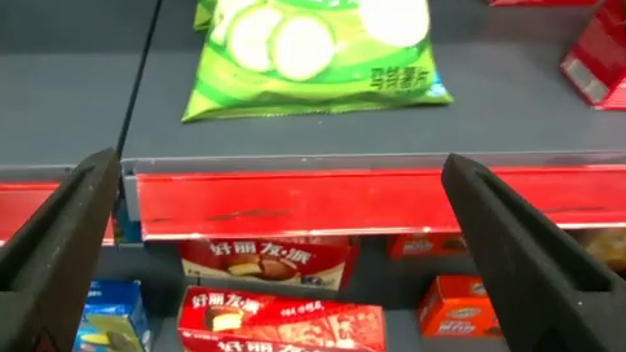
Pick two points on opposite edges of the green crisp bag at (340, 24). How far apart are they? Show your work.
Physical size ~ 12.4 cm
Opposite edges: (209, 32), (428, 20)
Size in the image = sqrt((428 - 209)**2 + (32 - 20)**2) = 219 px
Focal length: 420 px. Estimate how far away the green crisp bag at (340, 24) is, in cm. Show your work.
Distance = focal length * physical size / size in the image = 420 * 12.4 / 219 = 23.8 cm
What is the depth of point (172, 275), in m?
0.605
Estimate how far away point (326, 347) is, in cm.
45.8
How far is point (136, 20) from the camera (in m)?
0.340
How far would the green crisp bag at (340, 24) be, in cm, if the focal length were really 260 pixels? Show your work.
Distance = focal length * physical size / size in the image = 260 * 12.4 / 219 = 14.7 cm
